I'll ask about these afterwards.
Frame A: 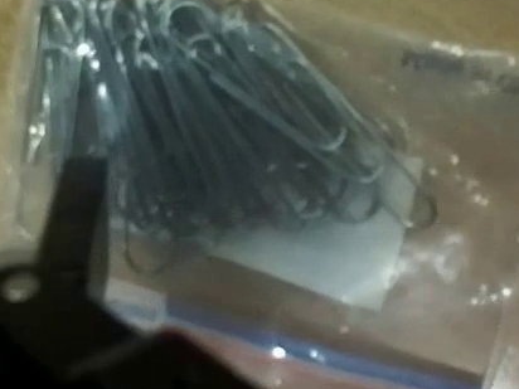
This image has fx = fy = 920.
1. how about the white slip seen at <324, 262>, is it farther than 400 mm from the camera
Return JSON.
{"result": false}
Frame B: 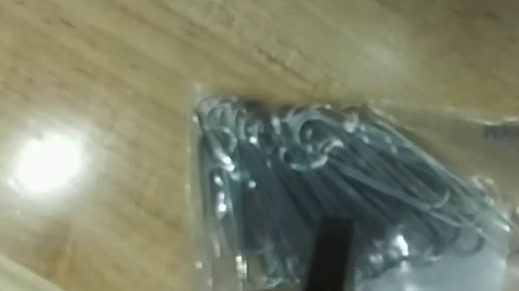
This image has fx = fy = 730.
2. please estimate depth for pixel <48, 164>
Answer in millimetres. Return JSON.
{"result_mm": 205}
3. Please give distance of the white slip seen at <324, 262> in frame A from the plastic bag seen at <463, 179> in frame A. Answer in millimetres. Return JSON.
{"result_mm": 31}
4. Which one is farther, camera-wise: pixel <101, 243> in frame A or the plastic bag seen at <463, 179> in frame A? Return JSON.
{"result": "plastic bag seen at <463, 179> in frame A"}
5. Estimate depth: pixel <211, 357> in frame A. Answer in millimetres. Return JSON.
{"result_mm": 96}
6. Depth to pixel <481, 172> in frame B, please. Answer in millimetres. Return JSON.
{"result_mm": 173}
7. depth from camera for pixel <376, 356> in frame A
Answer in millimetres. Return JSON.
{"result_mm": 189}
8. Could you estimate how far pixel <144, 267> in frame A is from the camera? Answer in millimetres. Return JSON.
{"result_mm": 191}
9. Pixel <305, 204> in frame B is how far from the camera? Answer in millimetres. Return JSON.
{"result_mm": 184}
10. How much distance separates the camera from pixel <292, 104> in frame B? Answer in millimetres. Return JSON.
{"result_mm": 181}
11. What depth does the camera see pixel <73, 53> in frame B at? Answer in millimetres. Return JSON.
{"result_mm": 196}
